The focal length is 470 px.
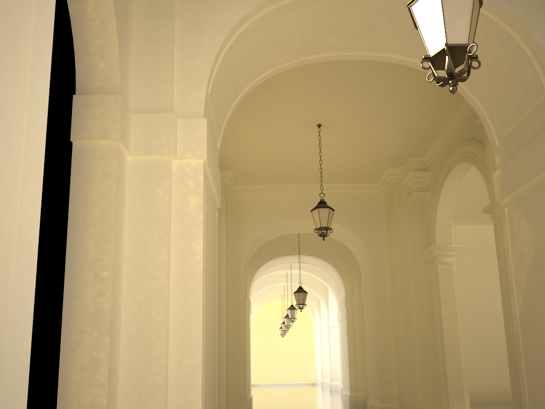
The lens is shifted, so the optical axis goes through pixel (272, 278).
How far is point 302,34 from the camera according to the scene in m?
5.65

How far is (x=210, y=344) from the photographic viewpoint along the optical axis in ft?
15.8

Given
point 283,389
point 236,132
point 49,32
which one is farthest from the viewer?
point 283,389

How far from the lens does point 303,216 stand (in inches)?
523

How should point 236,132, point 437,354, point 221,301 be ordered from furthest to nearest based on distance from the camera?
point 221,301, point 437,354, point 236,132

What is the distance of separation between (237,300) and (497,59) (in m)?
8.83

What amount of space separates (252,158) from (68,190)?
26.0 feet

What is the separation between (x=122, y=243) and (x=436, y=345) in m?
8.72

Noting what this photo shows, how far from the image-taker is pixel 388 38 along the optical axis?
5859 mm

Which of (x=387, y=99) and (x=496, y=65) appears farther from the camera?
(x=387, y=99)

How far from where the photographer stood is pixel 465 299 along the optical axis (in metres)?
17.5

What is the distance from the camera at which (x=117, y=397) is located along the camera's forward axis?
3977 mm

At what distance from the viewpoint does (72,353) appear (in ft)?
12.4

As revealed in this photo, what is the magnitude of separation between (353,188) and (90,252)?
1043cm

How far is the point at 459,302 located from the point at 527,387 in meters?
5.96

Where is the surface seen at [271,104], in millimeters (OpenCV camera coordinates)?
(-26, -3407, 9118)

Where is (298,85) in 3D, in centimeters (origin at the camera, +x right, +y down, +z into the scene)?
(47, -353, 850)

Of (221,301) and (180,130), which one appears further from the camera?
(221,301)

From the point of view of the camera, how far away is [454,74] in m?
2.94

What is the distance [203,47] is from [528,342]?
482 centimetres

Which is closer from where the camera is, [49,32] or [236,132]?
[49,32]

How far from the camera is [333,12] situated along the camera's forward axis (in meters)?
5.40

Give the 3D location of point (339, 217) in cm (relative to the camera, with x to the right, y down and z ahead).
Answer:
(192, -177, 1330)
